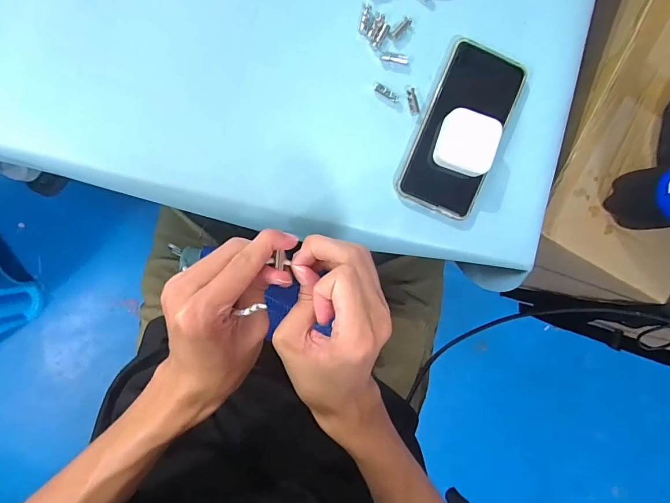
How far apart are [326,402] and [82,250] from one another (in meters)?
1.083

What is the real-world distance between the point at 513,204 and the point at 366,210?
152mm

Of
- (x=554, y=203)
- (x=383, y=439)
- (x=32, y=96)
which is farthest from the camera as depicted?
(x=554, y=203)

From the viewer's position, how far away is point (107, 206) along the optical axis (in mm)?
1117

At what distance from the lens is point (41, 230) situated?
42.45 inches

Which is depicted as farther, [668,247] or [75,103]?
[668,247]

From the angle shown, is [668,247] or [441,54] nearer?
[441,54]

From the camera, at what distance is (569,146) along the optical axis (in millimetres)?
450

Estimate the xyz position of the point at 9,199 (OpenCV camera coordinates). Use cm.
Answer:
(-86.8, -13.8, 106.1)

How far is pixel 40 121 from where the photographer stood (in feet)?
1.259

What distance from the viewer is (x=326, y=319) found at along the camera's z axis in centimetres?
26.0

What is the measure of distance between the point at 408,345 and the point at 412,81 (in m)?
0.302

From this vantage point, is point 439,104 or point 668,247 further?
point 668,247

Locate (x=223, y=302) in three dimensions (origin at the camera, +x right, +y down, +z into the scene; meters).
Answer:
(-0.072, 0.033, 0.256)

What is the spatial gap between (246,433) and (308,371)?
18.8 cm

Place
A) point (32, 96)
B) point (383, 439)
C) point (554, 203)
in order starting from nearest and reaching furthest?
1. point (383, 439)
2. point (32, 96)
3. point (554, 203)

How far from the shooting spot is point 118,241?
1.132 meters

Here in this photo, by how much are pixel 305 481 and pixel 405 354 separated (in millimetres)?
183

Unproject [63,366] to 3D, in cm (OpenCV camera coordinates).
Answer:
(-75.5, 32.0, 110.6)

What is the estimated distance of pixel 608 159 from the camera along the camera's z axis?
1.489 feet

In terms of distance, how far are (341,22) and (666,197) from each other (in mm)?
351

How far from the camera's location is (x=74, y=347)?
111.1cm

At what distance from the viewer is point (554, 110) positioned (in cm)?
40.8
